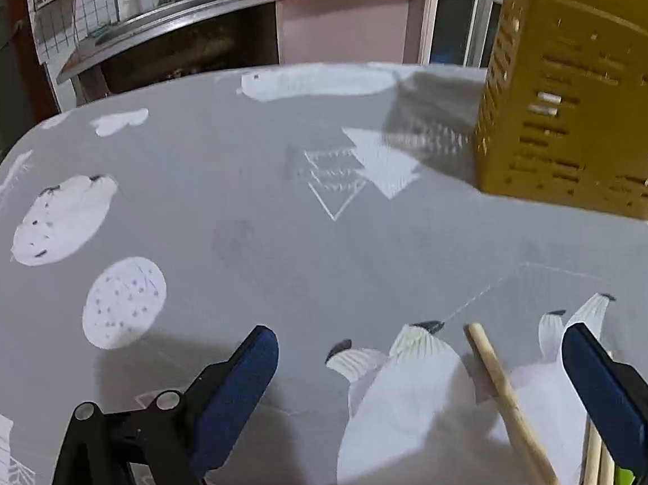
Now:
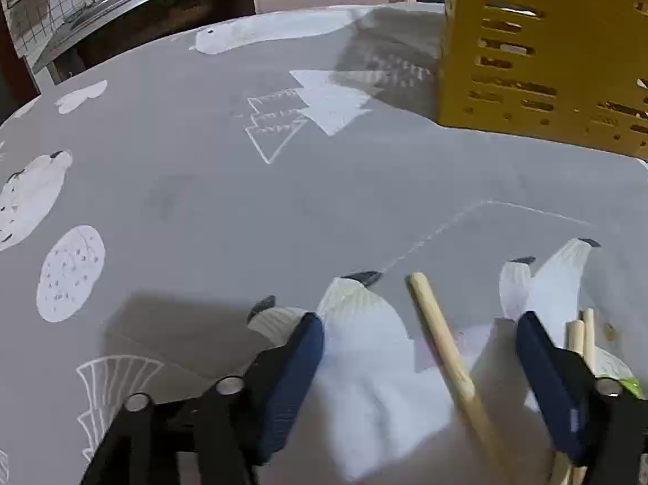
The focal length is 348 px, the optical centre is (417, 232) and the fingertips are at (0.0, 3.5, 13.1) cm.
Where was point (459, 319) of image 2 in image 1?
[510, 360]
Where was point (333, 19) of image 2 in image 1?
[377, 79]
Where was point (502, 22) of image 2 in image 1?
[543, 108]
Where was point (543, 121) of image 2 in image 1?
[569, 191]
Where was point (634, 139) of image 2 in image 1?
[644, 205]
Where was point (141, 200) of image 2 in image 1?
[203, 241]
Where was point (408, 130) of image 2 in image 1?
[456, 196]
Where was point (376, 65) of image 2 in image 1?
[420, 129]
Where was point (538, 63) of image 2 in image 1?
[569, 143]
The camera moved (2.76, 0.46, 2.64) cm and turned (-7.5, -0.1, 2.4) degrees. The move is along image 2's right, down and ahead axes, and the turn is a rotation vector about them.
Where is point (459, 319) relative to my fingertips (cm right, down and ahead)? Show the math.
Same point in image 1: (510, 360)
Lens distortion: too large to triangulate
Depth by eye ≈ 12.6 cm
Right of the camera ≈ 1.6 cm
Down from the camera ≈ 3.3 cm
From the fingertips = (right, down, depth) − fingertips = (1.6, 3.3, 12.6) − (0.0, 3.5, 13.1) = (1.6, -0.2, -0.5) cm
If I closed now, would that point be between the fingertips? yes
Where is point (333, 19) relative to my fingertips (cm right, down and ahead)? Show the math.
Same point in image 1: (377, 79)
Lens distortion: too large to triangulate
Depth by eye ≈ 25.4 cm
Right of the camera ≈ -7.3 cm
Down from the camera ≈ -18.5 cm
From the fingertips = (right, down, depth) − fingertips = (-7.3, -18.5, 25.4) − (0.0, 3.5, 13.1) = (-7.3, -22.0, 12.3) cm
If I closed now, would that point be between the fingertips? no
